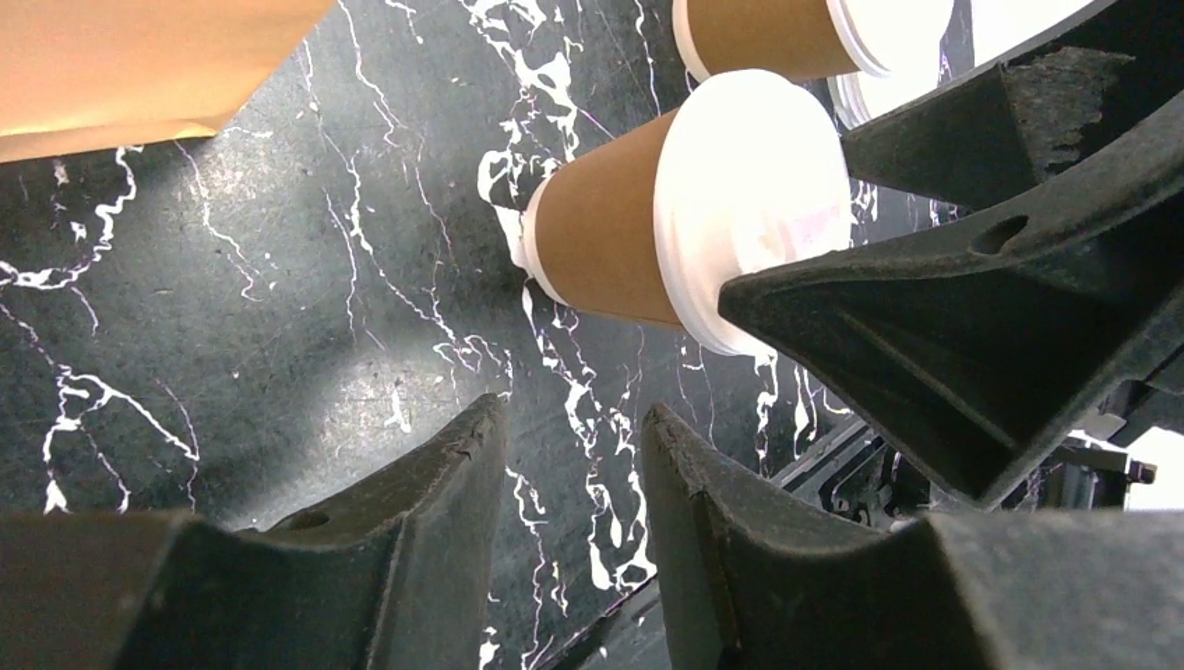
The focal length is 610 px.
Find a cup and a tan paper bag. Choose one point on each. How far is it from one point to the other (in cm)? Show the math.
Cup: at (799, 38), depth ≈ 24.8 cm
Tan paper bag: at (124, 70), depth ≈ 10.3 cm
Gap in the image plane ≈ 18.7 cm
Depth gap = 24.8 - 10.3 = 14.5 cm
Straight-line distance = √(gap in the image plane² + depth gap²) = √(18.7² + 14.5²) = 23.7 cm
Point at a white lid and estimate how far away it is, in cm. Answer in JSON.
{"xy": [754, 187], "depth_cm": 16.6}
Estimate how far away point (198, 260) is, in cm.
17.6
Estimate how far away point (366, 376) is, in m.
0.209
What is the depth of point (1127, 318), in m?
0.094
